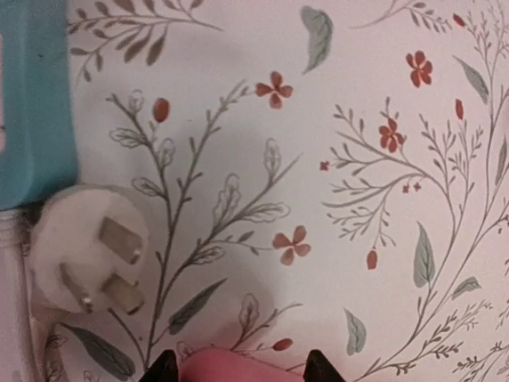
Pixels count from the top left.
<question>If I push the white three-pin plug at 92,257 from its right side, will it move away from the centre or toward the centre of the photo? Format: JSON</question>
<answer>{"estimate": "away from the centre"}</answer>
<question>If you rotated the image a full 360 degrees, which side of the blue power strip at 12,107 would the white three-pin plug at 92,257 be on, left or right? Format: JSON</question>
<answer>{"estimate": "right"}</answer>
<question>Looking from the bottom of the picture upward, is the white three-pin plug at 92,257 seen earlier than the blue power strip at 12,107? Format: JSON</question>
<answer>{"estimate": "yes"}</answer>
